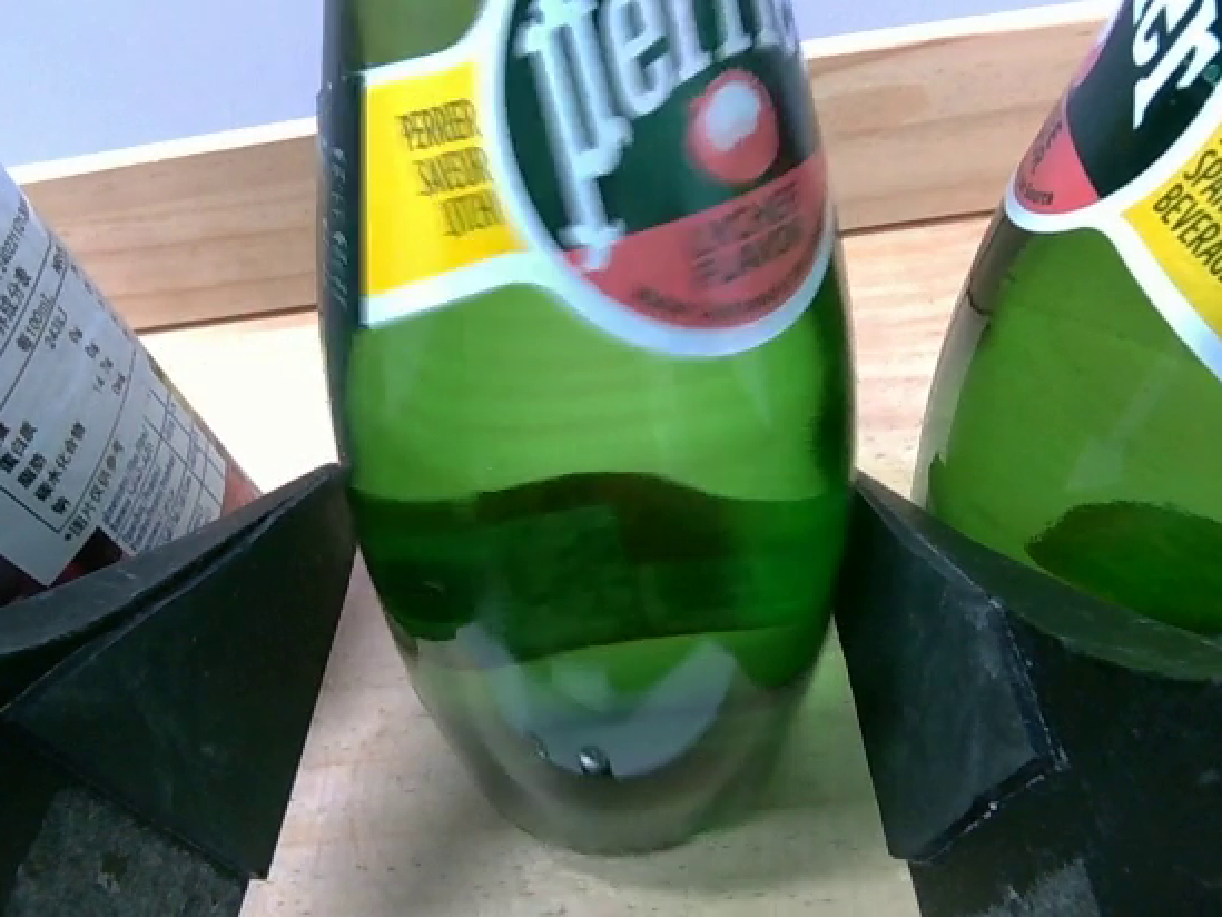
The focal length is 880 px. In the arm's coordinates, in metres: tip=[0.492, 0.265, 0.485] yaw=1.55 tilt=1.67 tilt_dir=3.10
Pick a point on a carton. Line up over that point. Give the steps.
Carton: pixel (21, 383)
Spot straight below the gripper: (585, 486)
Gap right in the image ≈ -0.066 m
Gap up in the image ≈ -0.013 m (measured parallel to the ground, though from here the point appears above the landing spot)
Image right, in the arm's axes = (cos(yaw), sin(yaw)) = (cos(1.55), sin(1.55)) = (0.021, 1.000)
Image up, in the arm's axes = (-sin(yaw), cos(yaw)) = (-1.000, 0.021)
Move = gap right × image right + gap up × image up = -0.066 × (0.021, 1.000) + (-0.013) × (-1.000, 0.021) = (0.012, -0.066) m
New position = tip + move = (0.492, 0.265) + (0.012, -0.066) = (0.504, 0.199) m
Distance to move = √(0.012² + (-0.066)²) = 0.067 m
Lined up already (within 0.02 m)? 0.067 ≥ 0.02, so no
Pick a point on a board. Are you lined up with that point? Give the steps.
Board: pixel (355, 784)
Spot straight below the gripper: (585, 486)
Gap right in the image ≈ -0.049 m
Gap up in the image ≈ -0.032 m
Image right, in the arm's axes = (cos(yaw), sin(yaw)) = (cos(1.55), sin(1.55)) = (0.021, 1.000)
Image up, in the arm's axes = (-sin(yaw), cos(yaw)) = (-1.000, 0.021)
Move = gap right × image right + gap up × image up = -0.049 × (0.021, 1.000) + (-0.032) × (-1.000, 0.021) = (0.031, -0.050) m
New position = tip + move = (0.492, 0.265) + (0.031, -0.050) = (0.523, 0.215) m
Distance to move = √(0.031² + (-0.050)²) = 0.059 m
Lined up (within 0.02 m)? 0.059 ≥ 0.02, so no
